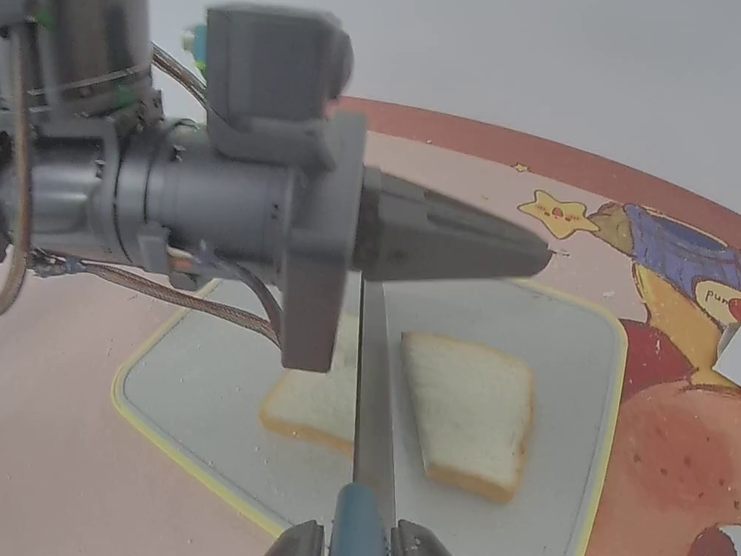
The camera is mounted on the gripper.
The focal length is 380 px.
depth reading for the bread slice at pixel <472, 396> (mm): 175
width of the bread slice at pixel <472, 396> in scene (mm): 54
